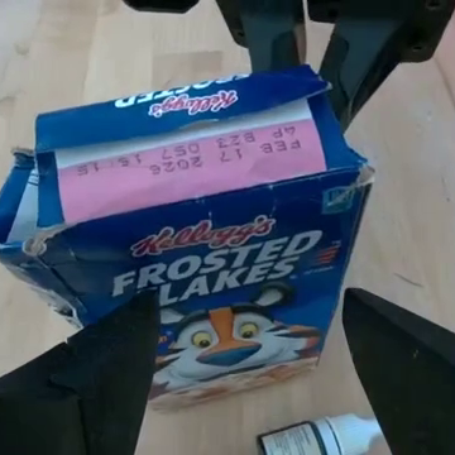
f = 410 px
what sideways move puts the gripper in line with the small white-capped bottle? -> 3.7 centimeters right
Seen from my wrist camera, is the small white-capped bottle above or below my line, and how far? -> 6.7 centimeters down
Estimate the distance between the fingertips and the carton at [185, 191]. -> 4.5 centimeters
Compute the depth of the small white-capped bottle in camera coordinates. -> 15.1 centimeters
